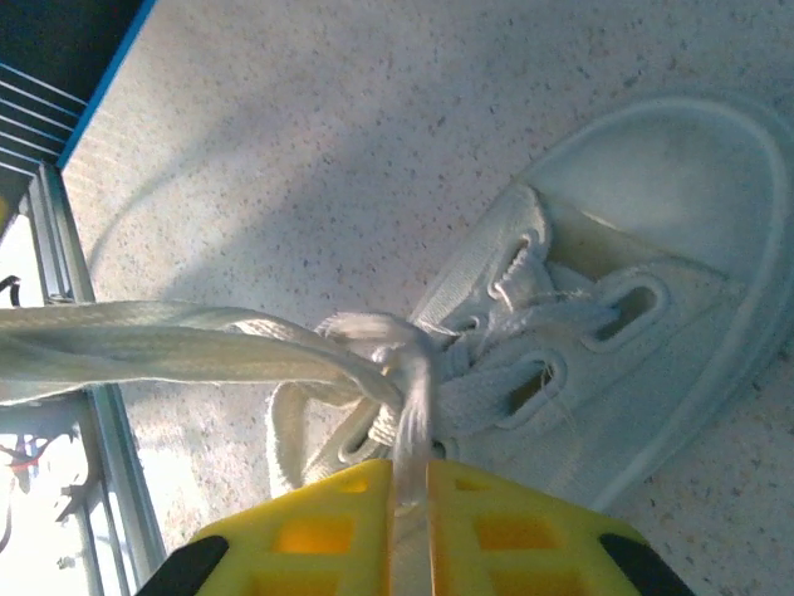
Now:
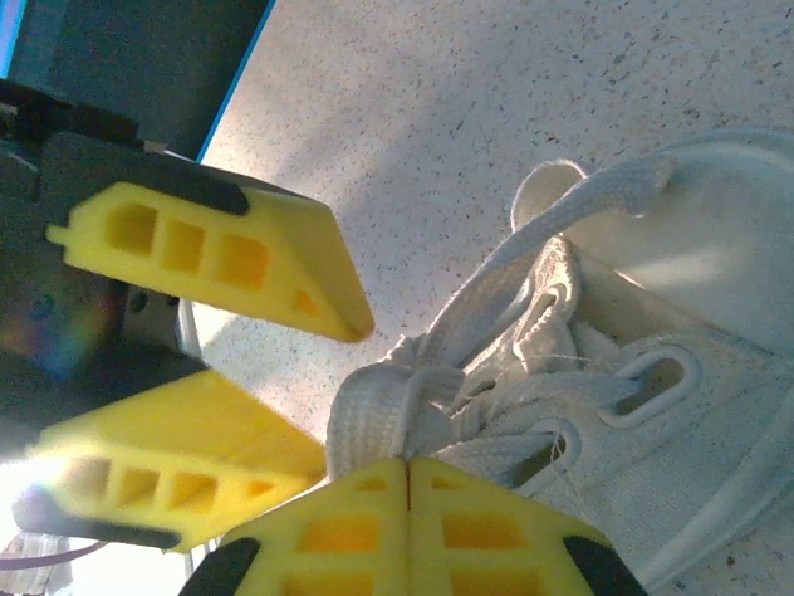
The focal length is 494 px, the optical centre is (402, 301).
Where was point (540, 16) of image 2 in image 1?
[540, 15]
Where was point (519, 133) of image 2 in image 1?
[513, 144]
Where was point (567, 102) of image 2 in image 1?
[569, 119]
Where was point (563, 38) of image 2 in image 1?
[566, 46]
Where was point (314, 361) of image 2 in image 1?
hidden
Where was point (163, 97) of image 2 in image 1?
[46, 18]
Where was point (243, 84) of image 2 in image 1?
[155, 20]
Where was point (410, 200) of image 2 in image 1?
[379, 197]
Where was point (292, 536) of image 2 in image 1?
on the gripper
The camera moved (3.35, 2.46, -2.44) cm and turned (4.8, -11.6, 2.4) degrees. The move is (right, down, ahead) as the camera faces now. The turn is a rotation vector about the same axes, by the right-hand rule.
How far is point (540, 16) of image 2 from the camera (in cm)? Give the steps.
In image 1: (540, 15)
Lens distortion: small
Without the rotation = (540, 15) rotated by (-4.8, 11.6, -2.4) degrees = (634, 41)
Shift in x = 634 − 540 = 94 px
Pixels from centre = 634 − 402 = 232 px
Depth = (focal length × move right − pixels from centre × move ahead) / shift = (494 × 3.35 − 232 × (-2.44)) / 94 = (1654.9 − (-566.08)) / 94 = 2220.98 / 94 = 23.6 cm
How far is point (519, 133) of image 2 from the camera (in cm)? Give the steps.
In image 1: (513, 144)
Lens distortion: small
Without the rotation = (513, 144) rotated by (-4.8, 11.6, -2.4) degrees = (614, 173)
Shift in x = 614 − 519 = 95 px
Pixels from centre = 614 − 402 = 212 px
Depth = (focal length × move right − pixels from centre × move ahead) / shift = (494 × 3.35 − 212 × (-2.44)) / 95 = (1654.9 − (-517.28)) / 95 = 2172.18 / 95 = 22.9 cm
